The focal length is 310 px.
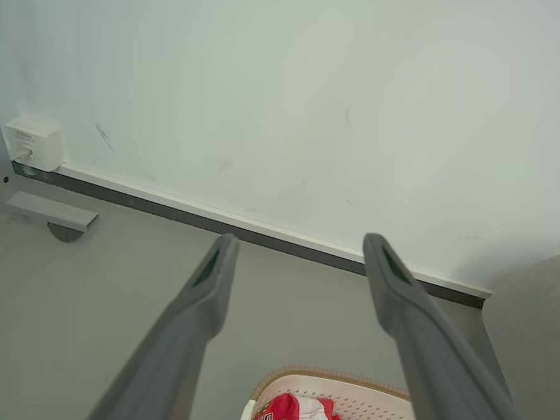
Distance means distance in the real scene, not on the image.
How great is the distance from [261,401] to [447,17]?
616mm

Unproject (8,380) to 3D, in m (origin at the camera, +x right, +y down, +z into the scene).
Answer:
(-0.404, 0.254, 0.446)

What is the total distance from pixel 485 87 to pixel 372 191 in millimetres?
270

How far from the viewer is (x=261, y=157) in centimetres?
64.7

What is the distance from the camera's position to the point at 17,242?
2.055 ft

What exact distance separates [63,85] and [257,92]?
0.392m

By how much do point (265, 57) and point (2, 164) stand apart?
0.520 metres

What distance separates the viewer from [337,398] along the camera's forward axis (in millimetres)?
442

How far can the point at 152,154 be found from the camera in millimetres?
684

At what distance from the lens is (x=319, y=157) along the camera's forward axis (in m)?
0.626

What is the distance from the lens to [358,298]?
2.404ft

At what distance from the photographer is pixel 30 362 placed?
0.473 meters

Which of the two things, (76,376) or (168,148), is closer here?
(76,376)

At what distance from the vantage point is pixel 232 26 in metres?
0.512

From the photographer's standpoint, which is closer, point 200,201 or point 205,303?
point 205,303

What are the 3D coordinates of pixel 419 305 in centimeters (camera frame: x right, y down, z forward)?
(3.4, 2.3, 7.3)

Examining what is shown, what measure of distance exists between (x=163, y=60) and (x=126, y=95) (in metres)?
0.112

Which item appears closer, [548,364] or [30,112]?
[548,364]

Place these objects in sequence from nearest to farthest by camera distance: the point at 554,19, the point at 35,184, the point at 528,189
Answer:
the point at 554,19, the point at 528,189, the point at 35,184

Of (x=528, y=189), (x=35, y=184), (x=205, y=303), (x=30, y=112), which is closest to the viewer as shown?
(x=205, y=303)

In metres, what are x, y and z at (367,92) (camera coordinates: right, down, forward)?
(0.155, -0.206, 0.539)

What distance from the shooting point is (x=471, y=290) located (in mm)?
766

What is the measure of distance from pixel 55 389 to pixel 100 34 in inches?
23.19
